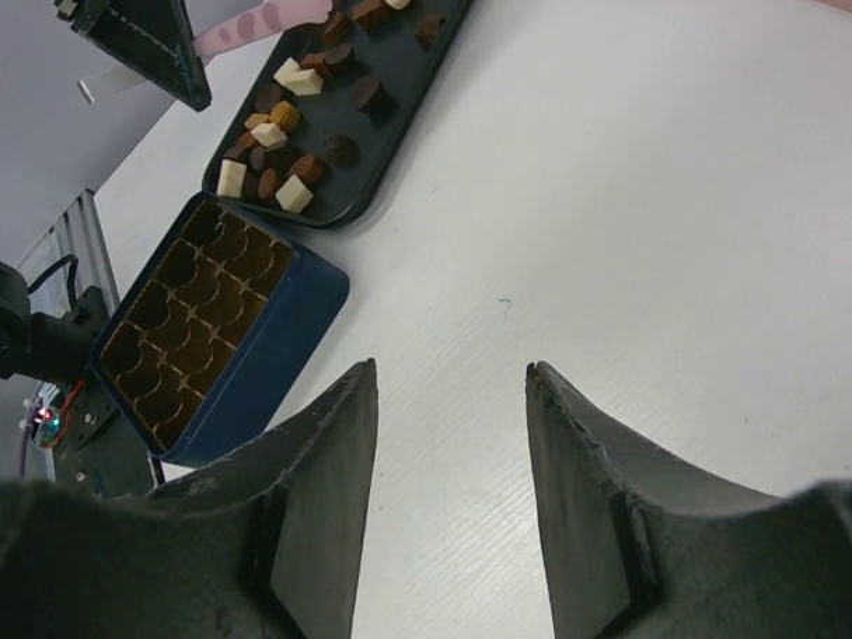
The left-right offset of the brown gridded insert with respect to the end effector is 8 inches to the left.
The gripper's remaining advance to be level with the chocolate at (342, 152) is 14 inches.
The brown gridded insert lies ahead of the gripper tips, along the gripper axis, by 10 inches.
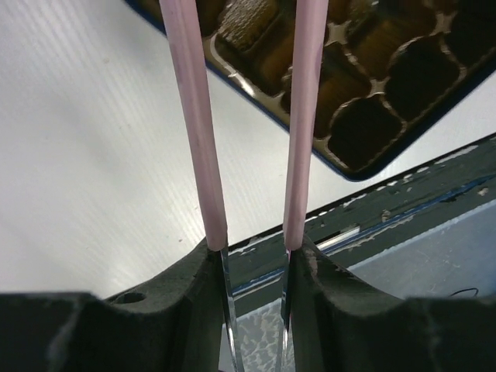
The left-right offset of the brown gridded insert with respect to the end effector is 3 inches to the right.
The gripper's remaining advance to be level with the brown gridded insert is 3 inches.
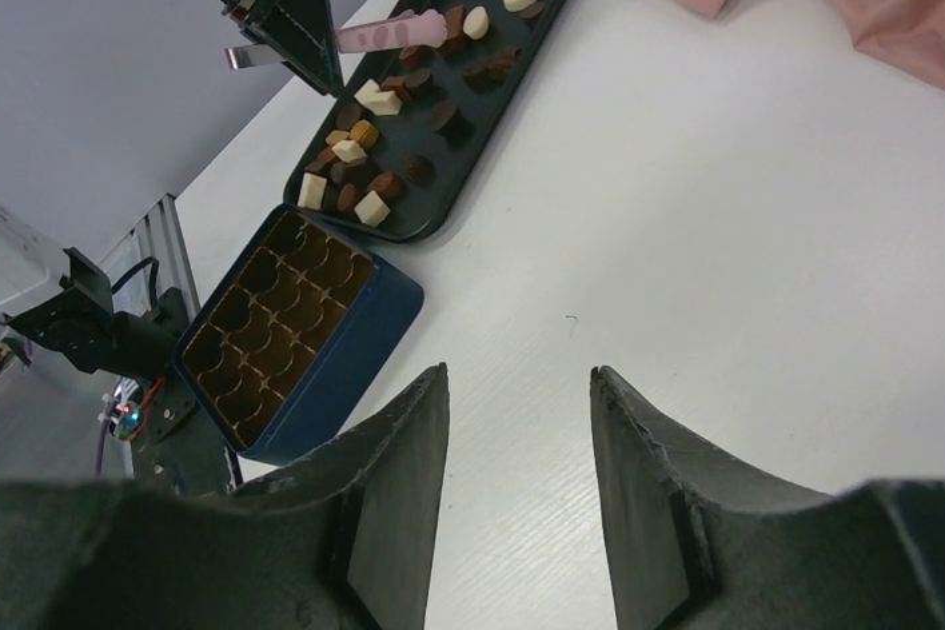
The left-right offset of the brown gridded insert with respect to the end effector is 9 inches to the left.
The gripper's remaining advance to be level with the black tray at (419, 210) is 13 inches.
